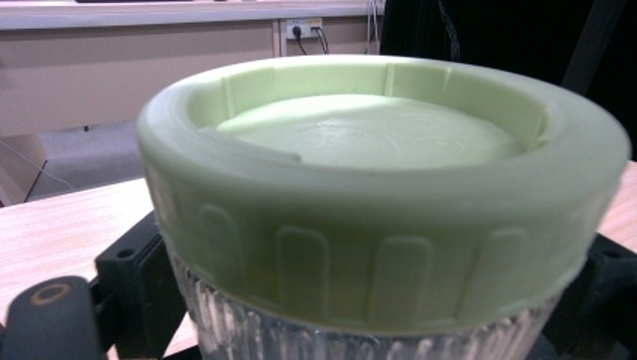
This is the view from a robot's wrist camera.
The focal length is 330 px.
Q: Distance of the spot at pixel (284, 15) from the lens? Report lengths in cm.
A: 138.7
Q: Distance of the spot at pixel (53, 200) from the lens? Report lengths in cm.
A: 30.8
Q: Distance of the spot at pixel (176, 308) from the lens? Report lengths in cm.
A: 8.0
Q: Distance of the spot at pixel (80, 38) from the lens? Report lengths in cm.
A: 115.7
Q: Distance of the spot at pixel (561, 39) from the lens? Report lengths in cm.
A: 83.4
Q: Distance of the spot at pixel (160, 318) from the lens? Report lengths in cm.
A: 7.5
